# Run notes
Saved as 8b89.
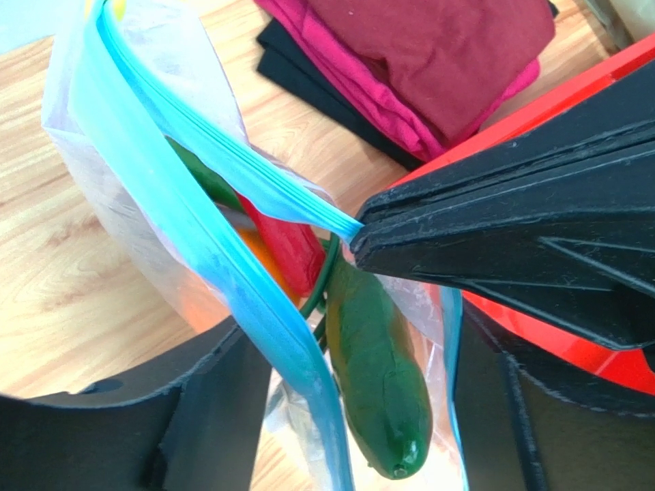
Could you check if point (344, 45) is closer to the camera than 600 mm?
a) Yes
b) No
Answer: a) Yes
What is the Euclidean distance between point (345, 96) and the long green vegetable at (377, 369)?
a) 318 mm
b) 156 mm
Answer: a) 318 mm
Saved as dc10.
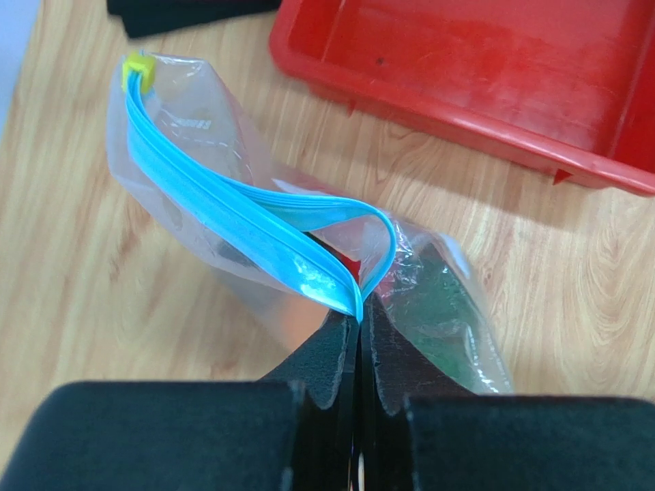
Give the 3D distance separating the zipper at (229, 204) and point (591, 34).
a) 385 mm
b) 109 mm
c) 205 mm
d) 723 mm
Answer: a) 385 mm
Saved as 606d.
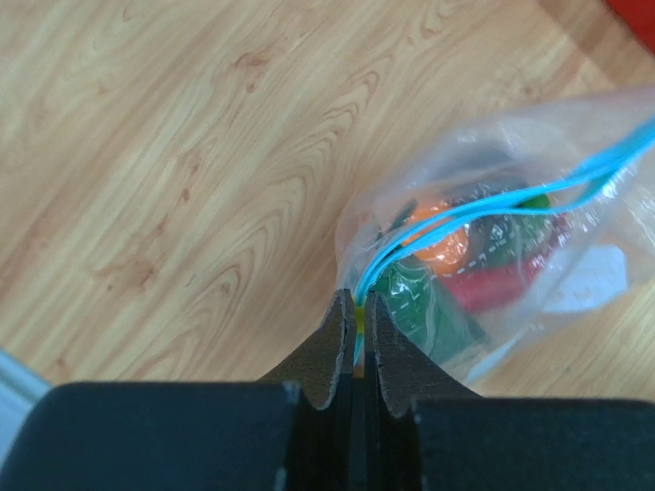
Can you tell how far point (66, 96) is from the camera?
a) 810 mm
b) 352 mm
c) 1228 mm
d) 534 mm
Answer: b) 352 mm
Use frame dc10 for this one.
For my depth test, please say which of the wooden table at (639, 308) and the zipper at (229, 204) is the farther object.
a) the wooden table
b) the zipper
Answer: a) the wooden table
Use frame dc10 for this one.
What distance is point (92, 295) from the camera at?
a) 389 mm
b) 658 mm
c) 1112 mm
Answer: a) 389 mm
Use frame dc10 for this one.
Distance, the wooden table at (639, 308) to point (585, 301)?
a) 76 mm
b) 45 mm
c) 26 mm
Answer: b) 45 mm
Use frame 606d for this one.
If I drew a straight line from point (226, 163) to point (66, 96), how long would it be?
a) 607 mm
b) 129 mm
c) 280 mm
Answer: b) 129 mm
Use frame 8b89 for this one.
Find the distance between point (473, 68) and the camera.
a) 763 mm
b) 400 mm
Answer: b) 400 mm
